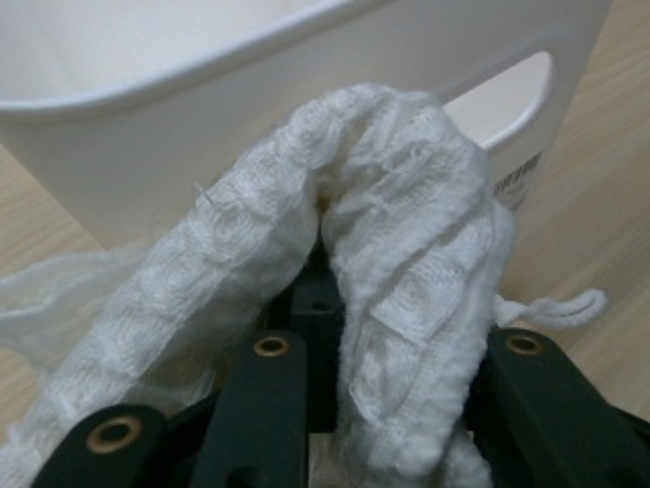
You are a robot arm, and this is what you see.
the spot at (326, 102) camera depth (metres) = 0.080
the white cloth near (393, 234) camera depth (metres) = 0.078
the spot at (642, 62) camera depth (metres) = 0.276
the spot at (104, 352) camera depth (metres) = 0.080
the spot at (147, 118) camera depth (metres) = 0.074
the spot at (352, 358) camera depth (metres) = 0.076
